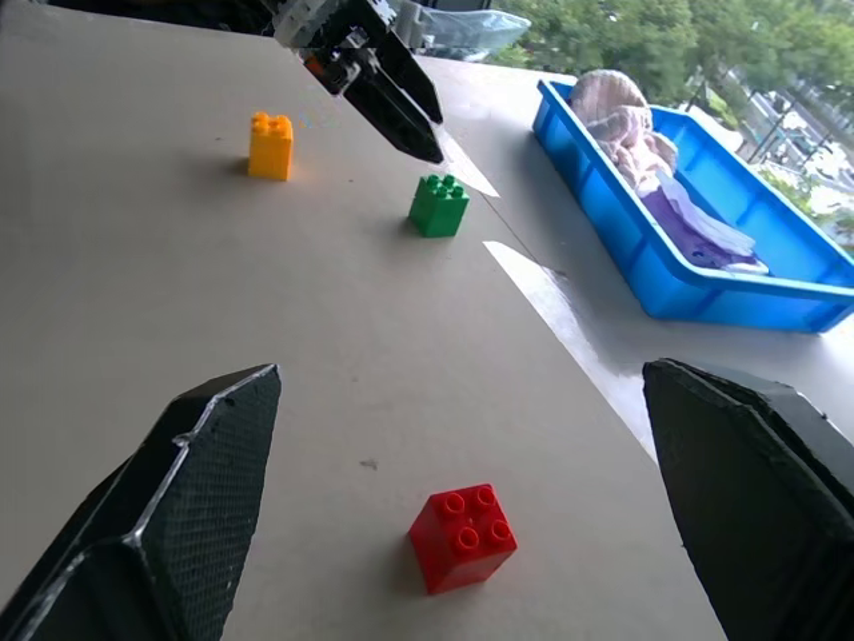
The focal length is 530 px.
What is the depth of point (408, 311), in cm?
34.9
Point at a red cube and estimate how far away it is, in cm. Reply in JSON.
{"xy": [461, 534], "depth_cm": 20.7}
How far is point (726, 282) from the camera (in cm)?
37.6
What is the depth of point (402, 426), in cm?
28.5
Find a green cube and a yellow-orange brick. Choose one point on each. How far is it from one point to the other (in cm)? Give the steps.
Green cube: pixel (441, 203), depth ≈ 38.7 cm
Yellow-orange brick: pixel (271, 143), depth ≈ 37.9 cm
Gap across the image ≈ 12.9 cm
Depth gap = 38.7 - 37.9 = 0.8 cm
Straight-line distance = √(gap across the image² + depth gap²) = √(12.9² + 0.8²) = 12.9 cm
